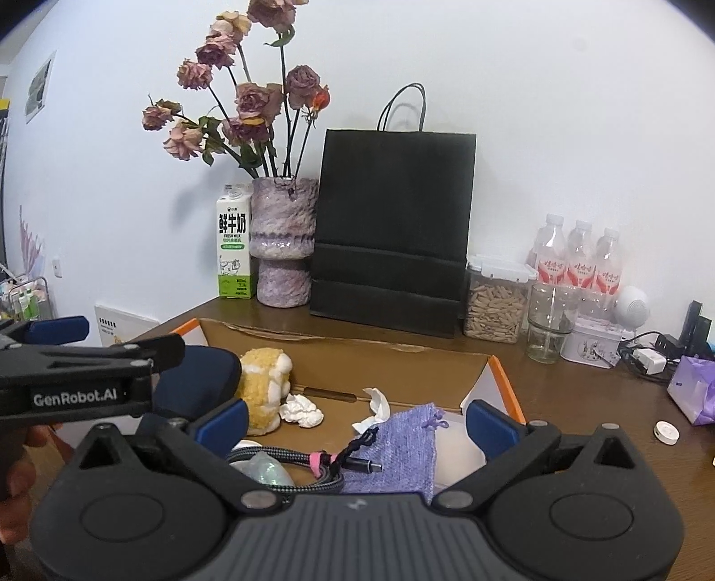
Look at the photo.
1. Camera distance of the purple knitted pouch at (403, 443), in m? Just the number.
0.212
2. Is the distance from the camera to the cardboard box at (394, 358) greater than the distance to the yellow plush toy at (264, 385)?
Yes.
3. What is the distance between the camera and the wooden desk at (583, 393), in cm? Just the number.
36.3
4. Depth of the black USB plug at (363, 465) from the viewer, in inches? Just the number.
8.1
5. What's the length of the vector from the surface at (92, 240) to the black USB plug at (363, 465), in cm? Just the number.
125.2
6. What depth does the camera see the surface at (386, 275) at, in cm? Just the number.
54.1
